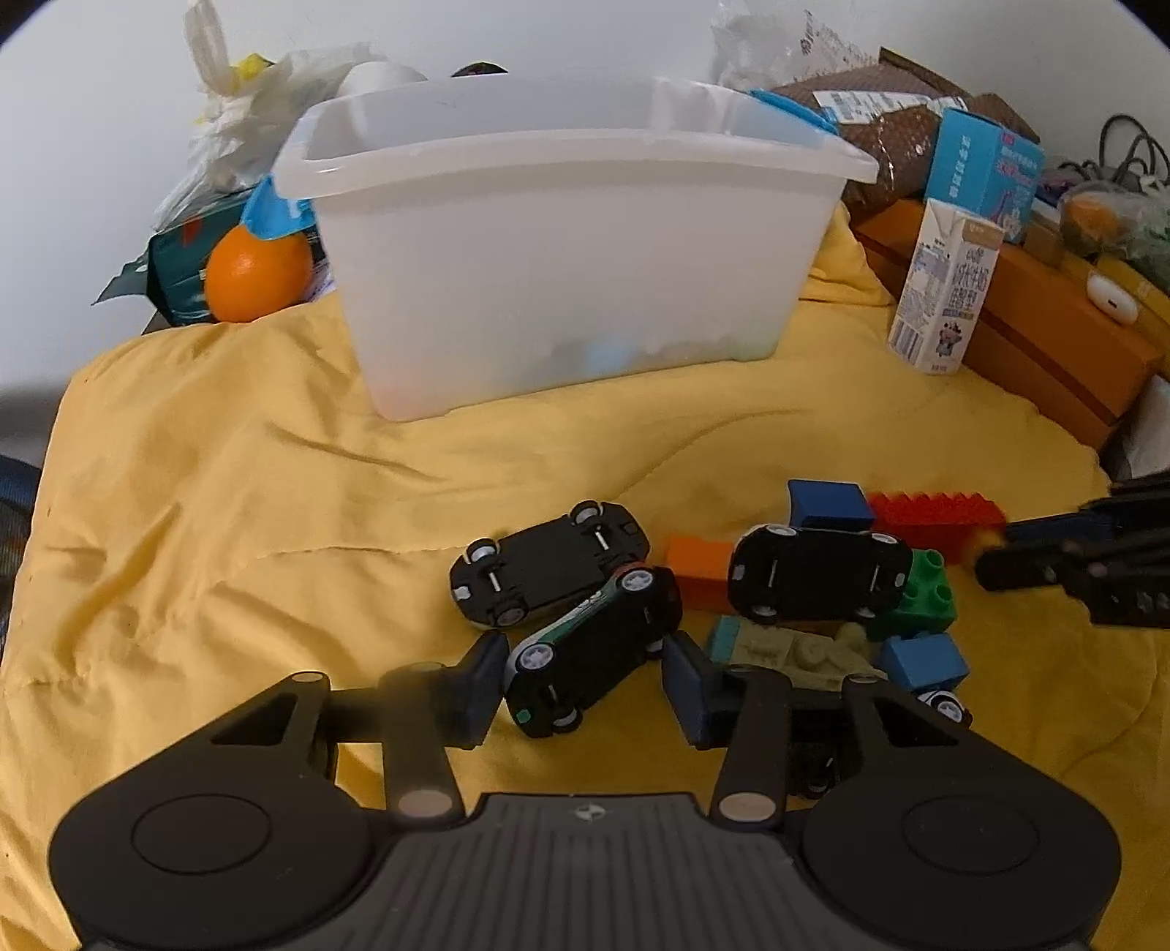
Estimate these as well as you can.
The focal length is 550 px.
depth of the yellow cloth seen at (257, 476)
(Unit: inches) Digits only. 8
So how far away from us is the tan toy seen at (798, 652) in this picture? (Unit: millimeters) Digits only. 153
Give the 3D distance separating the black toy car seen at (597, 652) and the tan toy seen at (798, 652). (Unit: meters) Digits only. 0.06
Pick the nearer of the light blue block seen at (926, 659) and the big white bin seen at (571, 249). light blue block
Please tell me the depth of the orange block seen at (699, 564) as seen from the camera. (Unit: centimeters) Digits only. 18
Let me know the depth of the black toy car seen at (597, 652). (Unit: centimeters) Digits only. 14
